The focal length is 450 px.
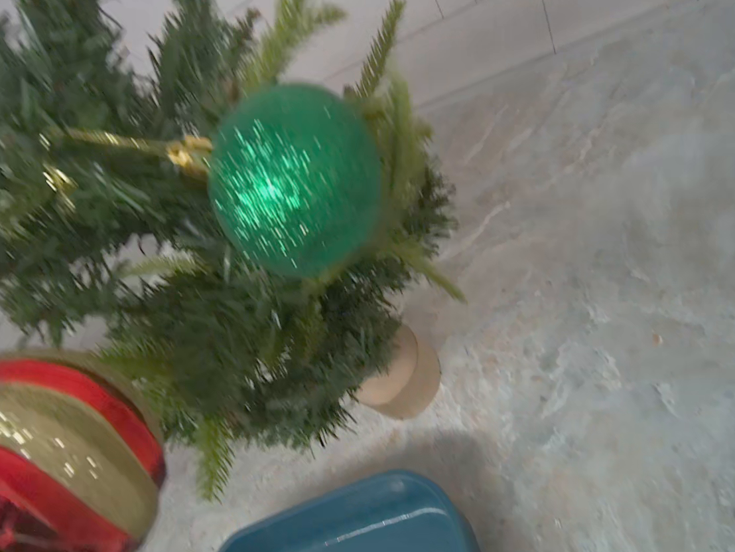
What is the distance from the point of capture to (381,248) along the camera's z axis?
0.735ft

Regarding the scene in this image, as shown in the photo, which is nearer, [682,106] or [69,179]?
[69,179]

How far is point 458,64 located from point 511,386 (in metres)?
0.38

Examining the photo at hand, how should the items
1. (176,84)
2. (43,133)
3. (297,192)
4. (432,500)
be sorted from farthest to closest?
(432,500) > (176,84) > (43,133) > (297,192)

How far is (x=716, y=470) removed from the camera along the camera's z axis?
0.28 metres

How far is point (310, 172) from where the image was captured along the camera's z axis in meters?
0.14

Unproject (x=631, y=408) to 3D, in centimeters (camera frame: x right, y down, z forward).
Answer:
(18.8, 9.0, 32.2)

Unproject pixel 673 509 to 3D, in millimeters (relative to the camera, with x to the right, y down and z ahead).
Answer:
(196, 140, 283)

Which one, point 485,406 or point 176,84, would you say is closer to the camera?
point 176,84

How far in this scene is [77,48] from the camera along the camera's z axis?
0.18 m

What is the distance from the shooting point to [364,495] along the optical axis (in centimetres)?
34.6

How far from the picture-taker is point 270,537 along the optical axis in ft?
1.24

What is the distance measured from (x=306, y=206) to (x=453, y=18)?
0.47 m

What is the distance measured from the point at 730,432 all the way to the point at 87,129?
0.39 metres

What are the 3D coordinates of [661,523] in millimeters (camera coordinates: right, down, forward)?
(188, 149, 282)

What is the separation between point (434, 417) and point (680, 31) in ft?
1.30

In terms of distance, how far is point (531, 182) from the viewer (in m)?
0.46

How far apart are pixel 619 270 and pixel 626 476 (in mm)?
150

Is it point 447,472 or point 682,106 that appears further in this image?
point 682,106

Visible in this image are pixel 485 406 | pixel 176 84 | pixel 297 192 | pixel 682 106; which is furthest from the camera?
pixel 682 106

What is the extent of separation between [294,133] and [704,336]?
1.062ft

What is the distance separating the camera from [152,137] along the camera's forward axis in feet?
0.72

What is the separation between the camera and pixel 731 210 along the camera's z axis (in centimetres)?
34.9
